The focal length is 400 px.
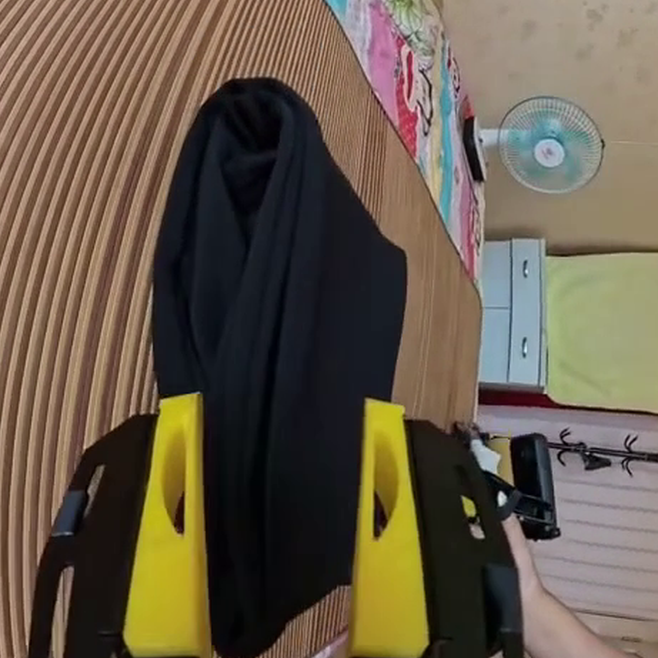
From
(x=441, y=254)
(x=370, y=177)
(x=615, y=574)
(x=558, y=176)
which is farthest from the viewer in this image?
(x=615, y=574)

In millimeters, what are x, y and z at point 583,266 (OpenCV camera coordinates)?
(1776, -500, 2547)

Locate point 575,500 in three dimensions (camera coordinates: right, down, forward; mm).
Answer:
(1773, 1106, 2365)

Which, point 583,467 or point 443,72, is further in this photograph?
point 583,467

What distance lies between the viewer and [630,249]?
2474 mm

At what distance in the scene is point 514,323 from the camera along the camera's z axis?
2.510m

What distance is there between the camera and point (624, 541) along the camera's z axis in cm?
213.8

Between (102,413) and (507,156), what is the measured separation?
1.774 meters

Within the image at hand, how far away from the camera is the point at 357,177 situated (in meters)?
0.591

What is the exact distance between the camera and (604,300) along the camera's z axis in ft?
8.020

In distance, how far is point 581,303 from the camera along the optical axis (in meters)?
2.504

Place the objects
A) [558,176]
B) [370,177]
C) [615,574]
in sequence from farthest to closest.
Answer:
[615,574] > [558,176] > [370,177]

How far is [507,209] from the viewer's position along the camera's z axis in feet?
7.983

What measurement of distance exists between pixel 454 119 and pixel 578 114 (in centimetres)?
49.7

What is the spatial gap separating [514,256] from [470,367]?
1.616 metres

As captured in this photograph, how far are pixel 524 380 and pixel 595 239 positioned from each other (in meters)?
1.165

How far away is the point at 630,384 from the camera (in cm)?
225.4

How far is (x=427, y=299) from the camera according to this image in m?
0.893

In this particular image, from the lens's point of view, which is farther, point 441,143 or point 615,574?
point 615,574

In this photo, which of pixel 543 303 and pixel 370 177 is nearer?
pixel 370 177

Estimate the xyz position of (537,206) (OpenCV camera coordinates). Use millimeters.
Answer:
(1302, -804, 2336)

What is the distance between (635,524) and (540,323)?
158.3 cm

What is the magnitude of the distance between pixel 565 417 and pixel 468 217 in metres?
1.848
